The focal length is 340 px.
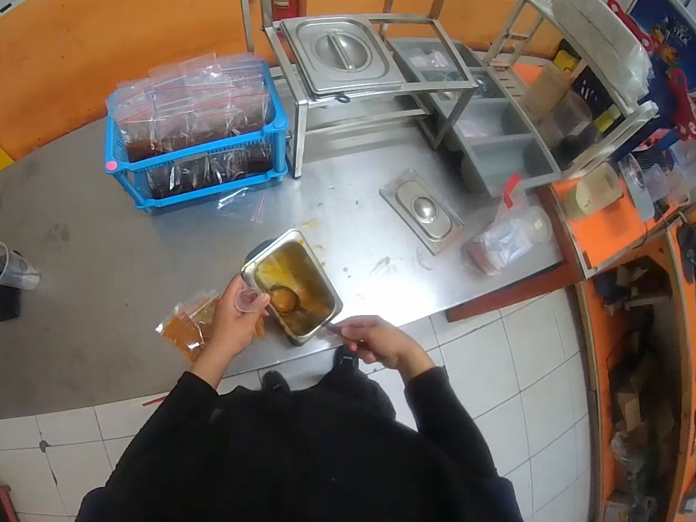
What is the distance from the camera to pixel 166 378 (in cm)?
50.1

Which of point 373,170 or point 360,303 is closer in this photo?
point 360,303

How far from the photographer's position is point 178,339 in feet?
1.772

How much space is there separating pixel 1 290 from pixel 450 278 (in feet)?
3.343

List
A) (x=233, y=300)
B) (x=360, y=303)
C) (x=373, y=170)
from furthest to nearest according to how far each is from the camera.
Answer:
(x=373, y=170)
(x=360, y=303)
(x=233, y=300)

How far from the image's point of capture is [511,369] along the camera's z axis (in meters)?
1.494

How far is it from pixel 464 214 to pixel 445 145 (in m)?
0.159

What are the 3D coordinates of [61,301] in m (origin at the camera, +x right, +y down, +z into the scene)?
(-0.599, 0.079, 0.525)

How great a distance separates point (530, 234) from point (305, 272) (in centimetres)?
49.5

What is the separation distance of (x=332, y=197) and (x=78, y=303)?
1.901ft

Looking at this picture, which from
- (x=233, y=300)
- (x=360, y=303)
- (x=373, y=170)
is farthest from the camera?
(x=373, y=170)

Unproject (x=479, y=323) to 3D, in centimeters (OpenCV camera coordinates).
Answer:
(64.0, 27.9, 152.0)

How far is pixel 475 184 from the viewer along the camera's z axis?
761mm

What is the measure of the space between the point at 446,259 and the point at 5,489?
2202 mm

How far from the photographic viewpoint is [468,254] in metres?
0.691

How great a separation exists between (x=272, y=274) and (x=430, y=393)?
327 mm

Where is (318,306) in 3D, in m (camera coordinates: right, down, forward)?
(-0.050, 0.076, 0.570)

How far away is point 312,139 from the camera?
0.794m

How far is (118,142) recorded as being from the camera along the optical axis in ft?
1.470

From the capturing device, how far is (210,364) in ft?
1.335

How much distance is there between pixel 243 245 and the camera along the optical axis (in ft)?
2.028
